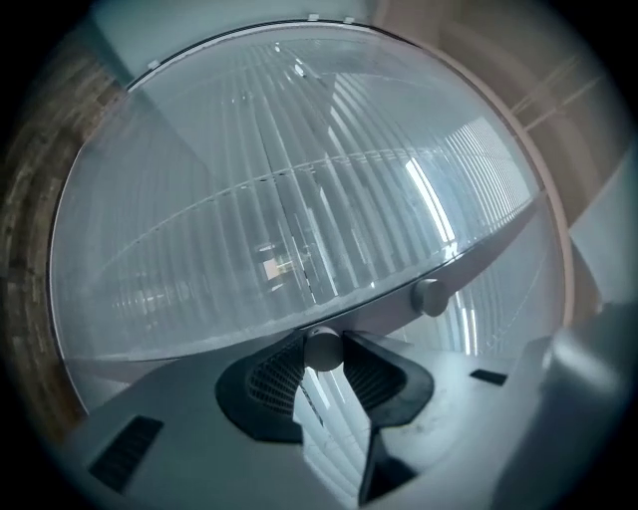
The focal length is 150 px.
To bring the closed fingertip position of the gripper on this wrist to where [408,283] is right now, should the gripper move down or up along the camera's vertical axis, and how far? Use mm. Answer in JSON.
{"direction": "up", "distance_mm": 31}

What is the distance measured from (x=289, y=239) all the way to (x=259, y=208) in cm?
4.4

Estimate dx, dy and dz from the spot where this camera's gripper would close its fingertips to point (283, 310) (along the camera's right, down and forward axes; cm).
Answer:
(-4.0, -0.5, 1.6)

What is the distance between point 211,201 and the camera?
133 millimetres

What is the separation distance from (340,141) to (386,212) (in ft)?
0.346

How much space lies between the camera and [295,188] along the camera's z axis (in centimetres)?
14.3

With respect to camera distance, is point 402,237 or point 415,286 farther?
point 402,237

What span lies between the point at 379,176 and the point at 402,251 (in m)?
0.091

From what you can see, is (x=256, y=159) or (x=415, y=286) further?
(x=256, y=159)

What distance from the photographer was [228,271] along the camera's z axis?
0.127 metres

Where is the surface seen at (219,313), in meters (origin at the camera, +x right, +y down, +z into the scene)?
(-0.092, 0.054, 0.119)

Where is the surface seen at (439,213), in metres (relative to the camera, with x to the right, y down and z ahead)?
(0.151, -0.053, 0.158)

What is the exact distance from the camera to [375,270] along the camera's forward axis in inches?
5.46

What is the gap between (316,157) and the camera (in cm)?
15.1

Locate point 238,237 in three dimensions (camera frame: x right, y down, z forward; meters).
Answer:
(-0.077, -0.017, 0.132)

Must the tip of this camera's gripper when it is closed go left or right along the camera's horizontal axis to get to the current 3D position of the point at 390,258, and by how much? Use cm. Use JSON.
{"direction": "right", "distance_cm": 6.2}

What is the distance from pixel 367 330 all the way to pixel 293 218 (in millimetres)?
115

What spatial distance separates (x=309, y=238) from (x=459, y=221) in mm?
204

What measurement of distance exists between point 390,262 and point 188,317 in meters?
0.208

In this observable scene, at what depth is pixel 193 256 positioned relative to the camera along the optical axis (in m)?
0.125

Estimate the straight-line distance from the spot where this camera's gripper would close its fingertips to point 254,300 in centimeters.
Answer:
6.9

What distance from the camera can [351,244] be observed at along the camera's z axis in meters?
0.142

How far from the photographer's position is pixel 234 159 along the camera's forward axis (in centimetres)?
14.3

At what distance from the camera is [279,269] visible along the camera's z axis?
131 millimetres
